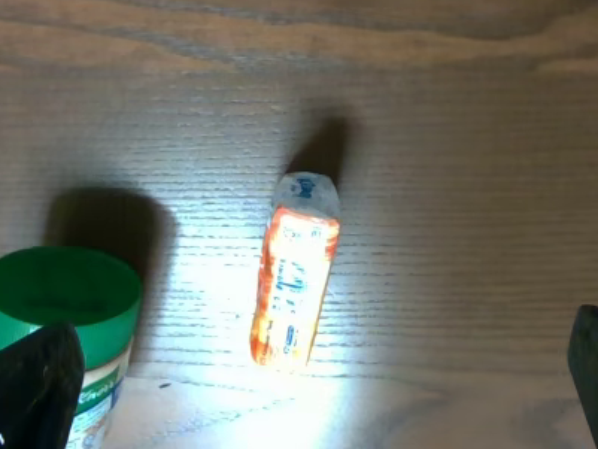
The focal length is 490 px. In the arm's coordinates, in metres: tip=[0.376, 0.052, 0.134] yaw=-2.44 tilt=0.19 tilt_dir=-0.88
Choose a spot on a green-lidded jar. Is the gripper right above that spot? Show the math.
Green-lidded jar: pixel (45, 285)
Where the gripper would land: (315, 210)
Offset right in the image ~ -0.117 m
Offset up in the image ~ -0.039 m
Image right, in the arm's axes = (cos(yaw), sin(yaw)) = (cos(-2.44), sin(-2.44)) = (-0.764, -0.645)
Image up, in the arm's axes = (-sin(yaw), cos(yaw)) = (0.645, -0.764)
Move = offset right * image right + offset up * image up = -0.117 * (-0.764, -0.645) + (-0.039) * (0.645, -0.764) = (0.064, 0.105) m
New position = tip + move = (0.376, 0.052) + (0.064, 0.105) = (0.440, 0.157) m
Distance to move = sqrt(0.064**2 + 0.105**2) = 0.123 m
Lined up (within 0.02 m)? 0.123 >= 0.02, so no
